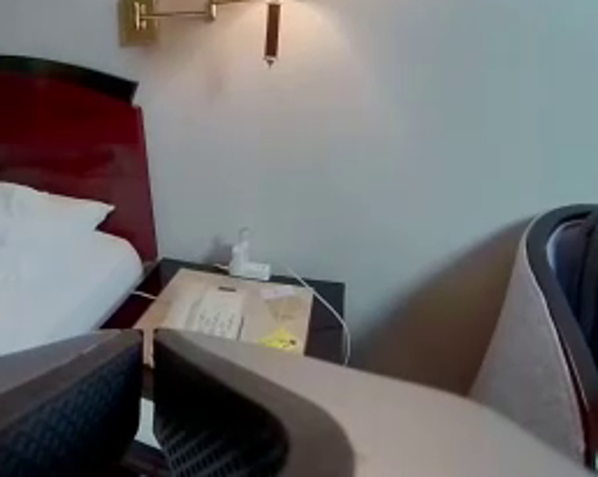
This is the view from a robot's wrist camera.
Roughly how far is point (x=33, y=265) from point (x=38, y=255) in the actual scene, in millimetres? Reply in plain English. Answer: It comes to 33 mm.
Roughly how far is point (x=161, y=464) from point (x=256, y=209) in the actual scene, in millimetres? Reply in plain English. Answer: It comes to 619 mm.
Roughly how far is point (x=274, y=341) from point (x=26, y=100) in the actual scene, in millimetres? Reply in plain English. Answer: It comes to 1002 mm.
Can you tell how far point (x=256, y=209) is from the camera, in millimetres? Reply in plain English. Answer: The depth is 920 mm.
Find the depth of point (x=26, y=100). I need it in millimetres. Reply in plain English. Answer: 795 mm or so.
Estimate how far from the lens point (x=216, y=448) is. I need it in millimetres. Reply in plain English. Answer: Point (x=216, y=448) sits about 90 mm away.
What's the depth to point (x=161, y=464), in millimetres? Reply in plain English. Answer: 628 mm, roughly.
